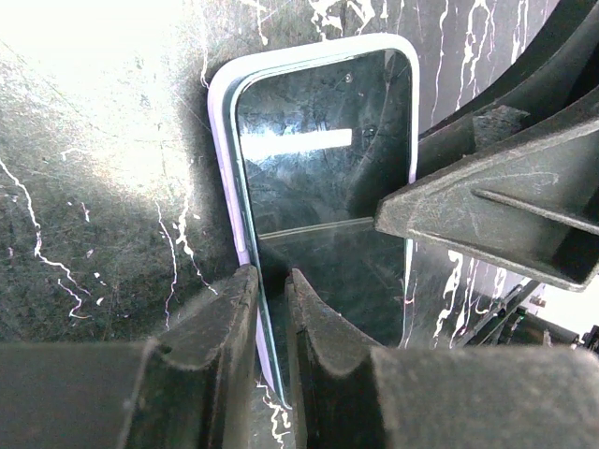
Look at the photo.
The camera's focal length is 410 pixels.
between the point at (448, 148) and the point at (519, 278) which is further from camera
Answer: point at (519, 278)
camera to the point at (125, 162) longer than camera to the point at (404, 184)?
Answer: No
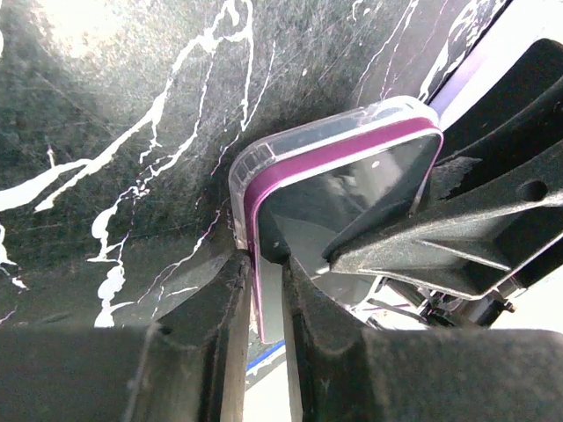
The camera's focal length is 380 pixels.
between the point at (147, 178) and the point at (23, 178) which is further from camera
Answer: point at (147, 178)
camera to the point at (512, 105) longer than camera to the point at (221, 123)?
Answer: Yes
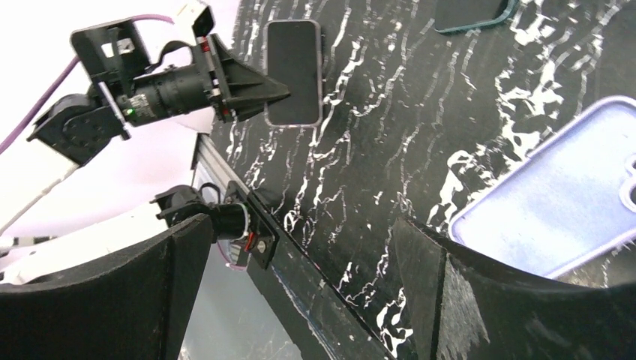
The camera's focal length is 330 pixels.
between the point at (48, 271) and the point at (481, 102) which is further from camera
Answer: point at (48, 271)
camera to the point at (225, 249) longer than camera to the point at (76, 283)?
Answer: Yes
